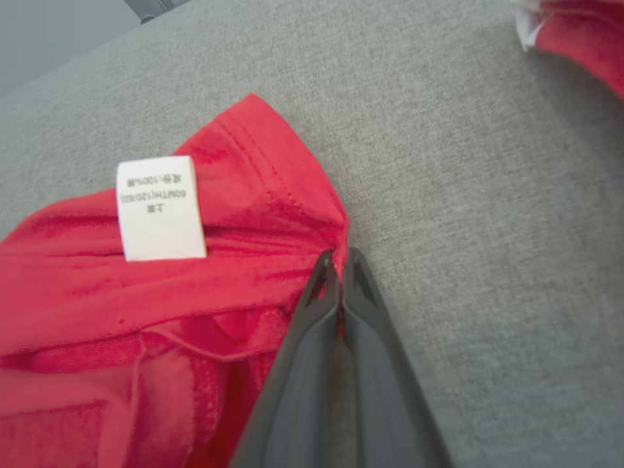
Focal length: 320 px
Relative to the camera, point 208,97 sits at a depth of 147 mm.
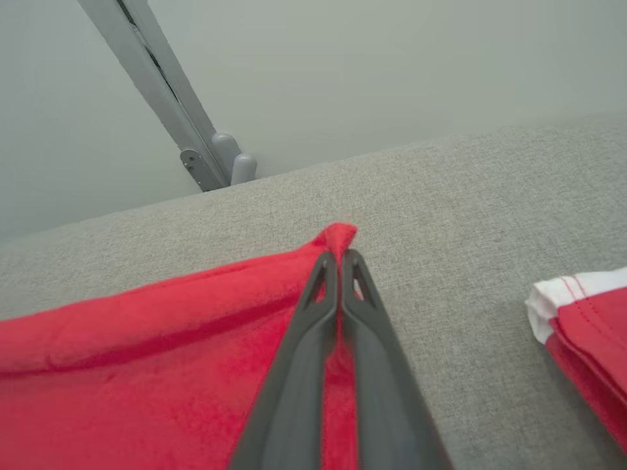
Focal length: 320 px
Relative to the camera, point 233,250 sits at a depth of 226 mm.
